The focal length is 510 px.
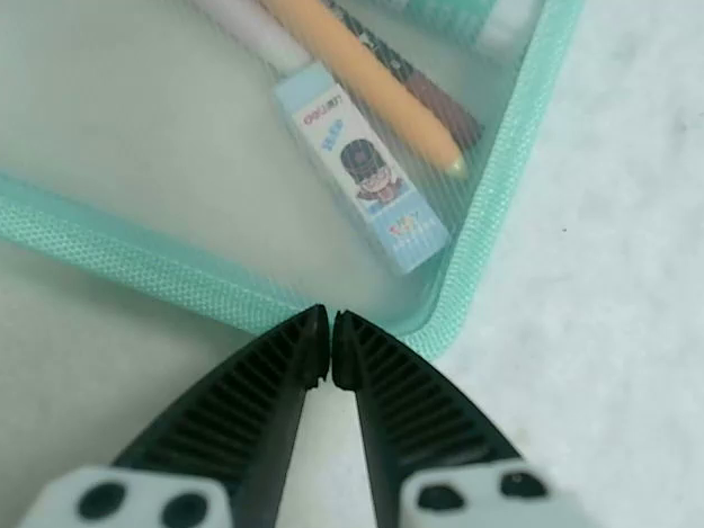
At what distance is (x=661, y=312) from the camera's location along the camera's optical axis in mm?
157

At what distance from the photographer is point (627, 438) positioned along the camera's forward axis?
0.497 ft

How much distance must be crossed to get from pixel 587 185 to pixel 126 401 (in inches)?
6.03

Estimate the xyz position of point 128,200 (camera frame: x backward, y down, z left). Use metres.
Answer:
(-0.154, -0.019, 0.067)

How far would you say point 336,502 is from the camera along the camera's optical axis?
0.144 m

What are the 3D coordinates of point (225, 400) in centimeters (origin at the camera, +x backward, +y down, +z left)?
(-10.0, 2.7, 2.5)

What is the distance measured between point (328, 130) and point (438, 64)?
1.78 inches

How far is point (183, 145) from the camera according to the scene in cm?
15.6

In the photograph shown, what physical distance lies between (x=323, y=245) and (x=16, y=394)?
0.096 meters

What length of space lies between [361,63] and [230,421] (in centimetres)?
10.8

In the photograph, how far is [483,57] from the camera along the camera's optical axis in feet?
0.530

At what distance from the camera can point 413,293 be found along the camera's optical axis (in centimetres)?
15.2

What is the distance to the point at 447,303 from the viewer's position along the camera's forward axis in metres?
0.140

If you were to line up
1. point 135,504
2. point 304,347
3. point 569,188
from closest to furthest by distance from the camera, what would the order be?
point 135,504 → point 304,347 → point 569,188

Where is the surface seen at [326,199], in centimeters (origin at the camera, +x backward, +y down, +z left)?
(-15.3, -1.9, 0.8)

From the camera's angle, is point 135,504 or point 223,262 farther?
point 223,262

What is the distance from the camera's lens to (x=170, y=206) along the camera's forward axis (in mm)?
154

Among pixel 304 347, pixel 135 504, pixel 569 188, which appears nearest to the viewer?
pixel 135 504

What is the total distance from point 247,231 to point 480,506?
0.343 ft

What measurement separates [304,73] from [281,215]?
42 millimetres

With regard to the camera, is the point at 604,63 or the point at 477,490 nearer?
the point at 477,490

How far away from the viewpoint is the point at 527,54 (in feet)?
0.483

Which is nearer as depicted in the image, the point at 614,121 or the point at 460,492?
the point at 460,492
